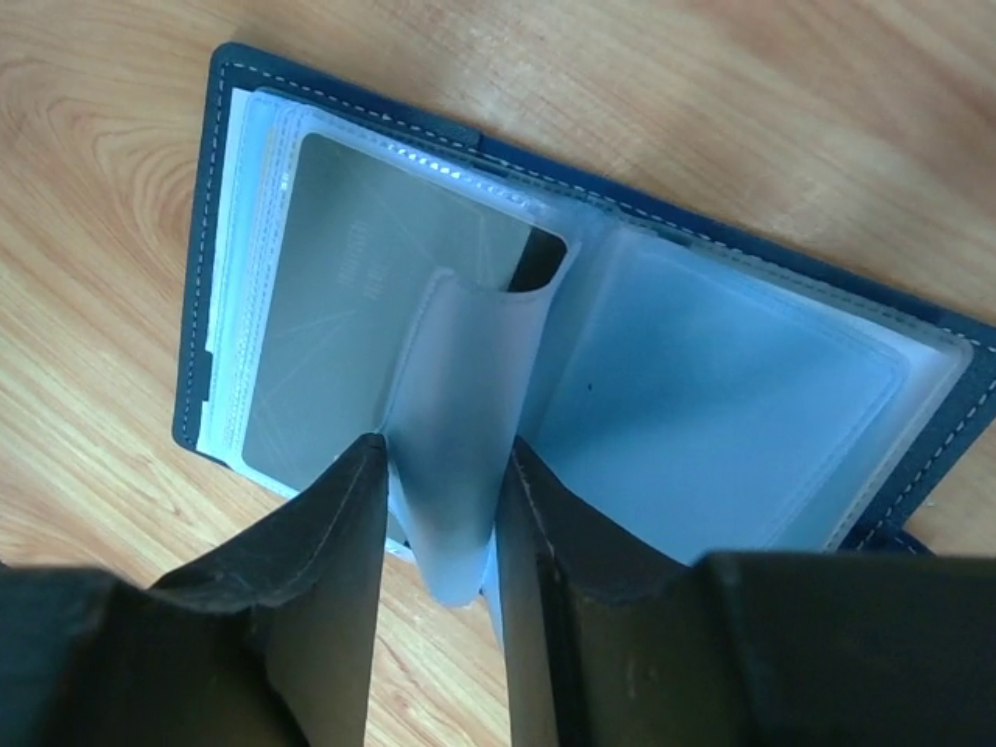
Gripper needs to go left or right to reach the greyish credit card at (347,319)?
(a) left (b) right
a
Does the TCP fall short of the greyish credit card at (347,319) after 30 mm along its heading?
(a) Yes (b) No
b
